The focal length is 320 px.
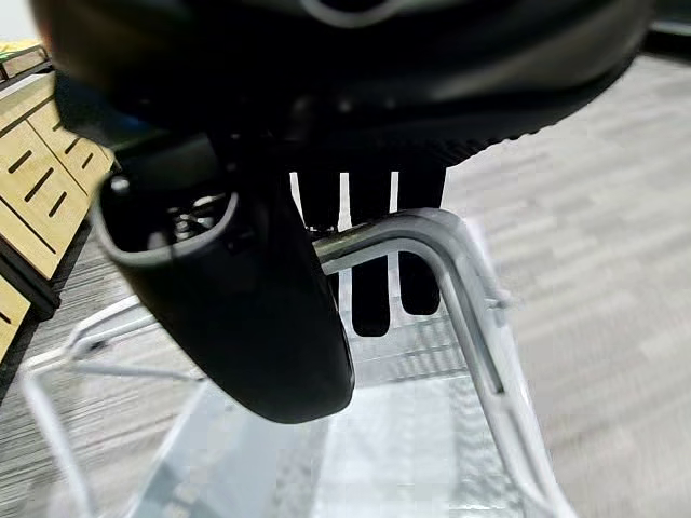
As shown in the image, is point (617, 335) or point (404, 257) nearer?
point (404, 257)

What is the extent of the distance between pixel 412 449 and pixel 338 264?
1.079ft

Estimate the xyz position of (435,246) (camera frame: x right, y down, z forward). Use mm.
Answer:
(23, -6, 83)

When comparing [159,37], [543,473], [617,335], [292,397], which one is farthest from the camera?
[617,335]

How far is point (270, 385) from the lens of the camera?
70mm

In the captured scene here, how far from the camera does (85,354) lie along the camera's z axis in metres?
0.14

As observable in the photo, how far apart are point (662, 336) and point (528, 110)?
0.88 meters

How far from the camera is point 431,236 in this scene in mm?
82

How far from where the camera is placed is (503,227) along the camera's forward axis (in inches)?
40.75

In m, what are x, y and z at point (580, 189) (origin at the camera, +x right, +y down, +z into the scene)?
(0.798, -0.272, 1.098)

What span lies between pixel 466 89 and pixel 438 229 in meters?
0.04

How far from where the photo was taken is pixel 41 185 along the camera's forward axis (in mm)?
1196

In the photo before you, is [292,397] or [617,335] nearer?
[292,397]

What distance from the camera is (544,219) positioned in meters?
1.02

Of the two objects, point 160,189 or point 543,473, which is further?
point 543,473

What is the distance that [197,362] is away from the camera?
0.217 ft

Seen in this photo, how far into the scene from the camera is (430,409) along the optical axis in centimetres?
37.3

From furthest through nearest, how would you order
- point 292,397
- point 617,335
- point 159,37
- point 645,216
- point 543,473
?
point 645,216 > point 617,335 > point 543,473 > point 292,397 > point 159,37

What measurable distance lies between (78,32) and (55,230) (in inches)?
60.59

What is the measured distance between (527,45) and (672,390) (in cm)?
81.7

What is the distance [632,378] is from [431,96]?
80.7 centimetres

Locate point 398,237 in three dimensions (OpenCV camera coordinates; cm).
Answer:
(1.4, -0.8, 8.1)

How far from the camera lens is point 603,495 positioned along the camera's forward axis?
495 millimetres
